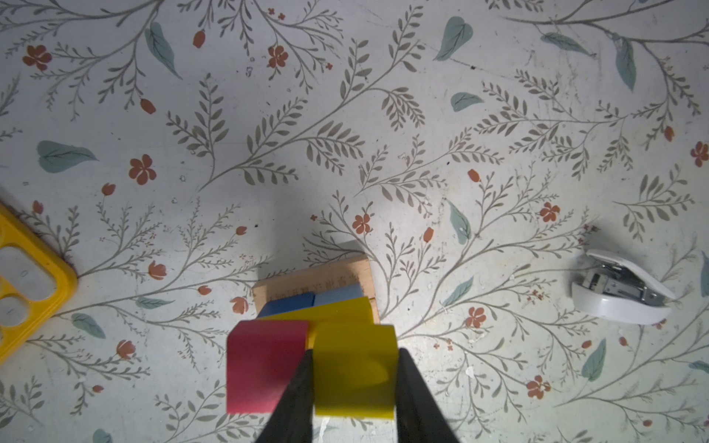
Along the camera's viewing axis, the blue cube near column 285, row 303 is 15 centimeters out.
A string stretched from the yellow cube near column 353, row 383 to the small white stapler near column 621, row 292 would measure 20 centimeters.
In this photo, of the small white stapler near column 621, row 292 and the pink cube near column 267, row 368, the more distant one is the small white stapler.
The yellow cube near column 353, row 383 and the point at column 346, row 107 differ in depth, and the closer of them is the yellow cube near column 353, row 383.
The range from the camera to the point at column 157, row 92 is 15 centimeters.
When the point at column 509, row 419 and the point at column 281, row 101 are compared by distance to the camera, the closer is the point at column 281, row 101.
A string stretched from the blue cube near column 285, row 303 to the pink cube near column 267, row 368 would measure 5 centimeters.
